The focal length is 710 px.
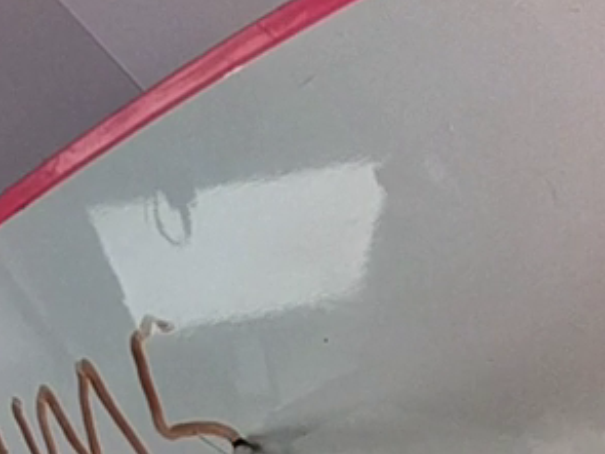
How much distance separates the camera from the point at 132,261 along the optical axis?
140 mm

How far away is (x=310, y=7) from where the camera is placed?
121 millimetres

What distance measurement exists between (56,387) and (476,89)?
0.360ft

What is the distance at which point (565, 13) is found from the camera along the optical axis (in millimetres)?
112

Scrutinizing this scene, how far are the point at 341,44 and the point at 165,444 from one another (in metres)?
0.092

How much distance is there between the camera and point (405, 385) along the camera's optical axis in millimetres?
133

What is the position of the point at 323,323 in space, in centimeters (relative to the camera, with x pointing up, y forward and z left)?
(-1.8, 13.4, -0.4)

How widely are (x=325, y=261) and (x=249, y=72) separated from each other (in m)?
0.037

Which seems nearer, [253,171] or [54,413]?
[253,171]

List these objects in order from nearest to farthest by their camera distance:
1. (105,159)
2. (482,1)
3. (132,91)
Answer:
(482,1), (105,159), (132,91)

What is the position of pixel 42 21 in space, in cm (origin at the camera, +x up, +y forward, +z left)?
(23.7, 73.8, 28.6)

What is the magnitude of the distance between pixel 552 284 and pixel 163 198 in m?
0.075

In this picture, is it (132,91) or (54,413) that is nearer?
(54,413)

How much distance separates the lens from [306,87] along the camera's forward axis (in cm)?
12.5

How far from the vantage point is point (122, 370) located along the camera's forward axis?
0.480ft

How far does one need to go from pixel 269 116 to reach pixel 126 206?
35mm

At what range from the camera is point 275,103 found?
0.416 ft

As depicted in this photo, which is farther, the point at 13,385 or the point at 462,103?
the point at 13,385

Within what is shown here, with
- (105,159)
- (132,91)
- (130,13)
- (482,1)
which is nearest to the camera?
(482,1)

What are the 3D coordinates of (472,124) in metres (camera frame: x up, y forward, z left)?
(0.018, 0.120, -0.030)

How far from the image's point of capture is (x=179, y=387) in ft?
0.473

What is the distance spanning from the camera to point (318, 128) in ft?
0.414

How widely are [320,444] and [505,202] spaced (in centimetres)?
6.1
